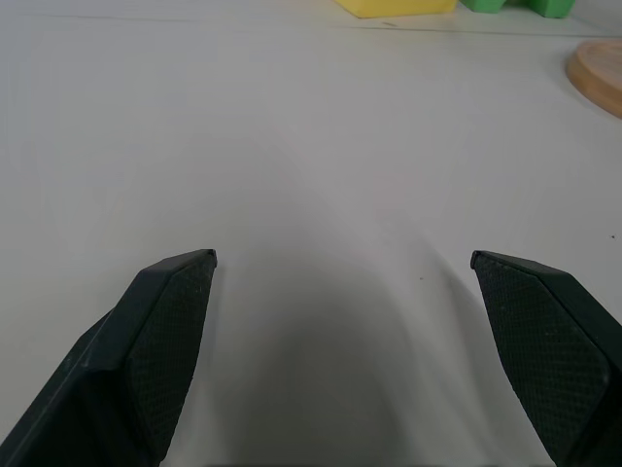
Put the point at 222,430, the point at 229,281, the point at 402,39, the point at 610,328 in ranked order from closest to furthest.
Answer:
the point at 610,328, the point at 222,430, the point at 229,281, the point at 402,39

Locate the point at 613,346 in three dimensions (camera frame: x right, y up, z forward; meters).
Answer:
(0.047, -0.017, 0.058)

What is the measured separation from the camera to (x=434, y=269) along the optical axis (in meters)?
0.13

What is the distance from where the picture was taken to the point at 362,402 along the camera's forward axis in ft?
0.32

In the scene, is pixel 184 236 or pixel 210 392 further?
pixel 184 236

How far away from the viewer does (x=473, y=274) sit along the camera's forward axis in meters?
0.13

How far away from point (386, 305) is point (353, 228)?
0.03m

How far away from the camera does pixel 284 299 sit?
0.11 m

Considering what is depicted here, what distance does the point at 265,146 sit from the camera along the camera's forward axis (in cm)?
16.2

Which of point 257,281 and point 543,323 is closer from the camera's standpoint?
point 543,323

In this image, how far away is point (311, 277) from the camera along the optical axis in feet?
0.39

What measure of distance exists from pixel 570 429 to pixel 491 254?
0.04m

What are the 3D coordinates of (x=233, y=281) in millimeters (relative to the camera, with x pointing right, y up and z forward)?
(-23, -14, 115)

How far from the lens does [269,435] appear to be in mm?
88

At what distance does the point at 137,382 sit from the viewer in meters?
0.06

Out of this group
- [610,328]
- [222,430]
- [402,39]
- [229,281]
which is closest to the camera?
[610,328]

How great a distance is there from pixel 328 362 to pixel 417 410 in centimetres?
2.5

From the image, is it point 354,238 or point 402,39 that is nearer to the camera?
point 354,238

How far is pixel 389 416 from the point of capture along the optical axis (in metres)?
0.09

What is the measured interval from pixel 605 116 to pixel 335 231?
0.21m

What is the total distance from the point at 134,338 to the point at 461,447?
0.08m

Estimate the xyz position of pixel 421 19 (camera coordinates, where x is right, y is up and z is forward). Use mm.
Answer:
(89, 173, 305)

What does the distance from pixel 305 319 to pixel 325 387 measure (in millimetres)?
20
